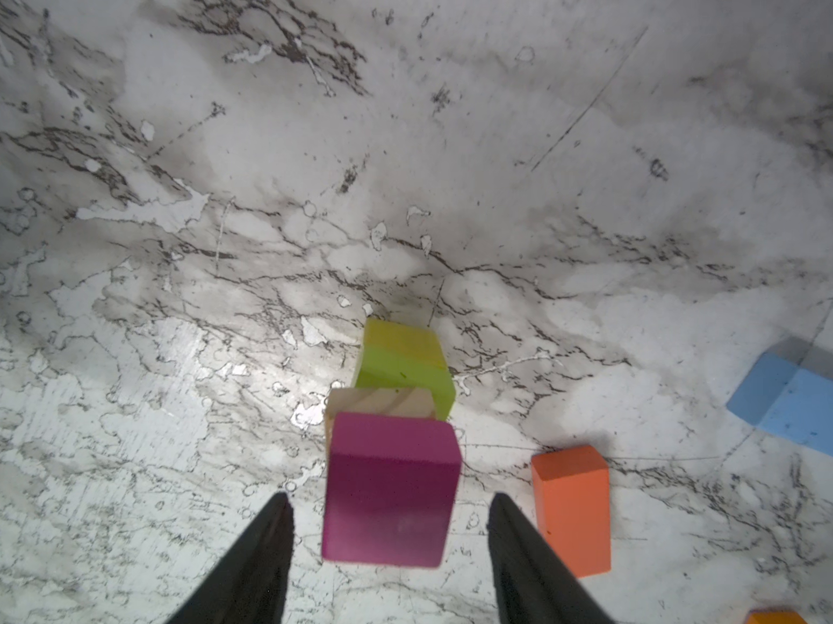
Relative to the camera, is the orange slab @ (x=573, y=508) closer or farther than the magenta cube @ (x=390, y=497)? Farther
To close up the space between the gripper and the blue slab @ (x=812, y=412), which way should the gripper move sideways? Right
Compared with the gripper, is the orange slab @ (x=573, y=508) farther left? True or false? False
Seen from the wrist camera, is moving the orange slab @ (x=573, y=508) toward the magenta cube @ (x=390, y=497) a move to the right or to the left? Left
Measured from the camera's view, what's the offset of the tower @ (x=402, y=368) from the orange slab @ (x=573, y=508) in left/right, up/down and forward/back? Left by 78 mm, up by 67 mm and back by 50 mm
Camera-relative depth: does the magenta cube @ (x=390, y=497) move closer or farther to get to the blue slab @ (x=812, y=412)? Farther
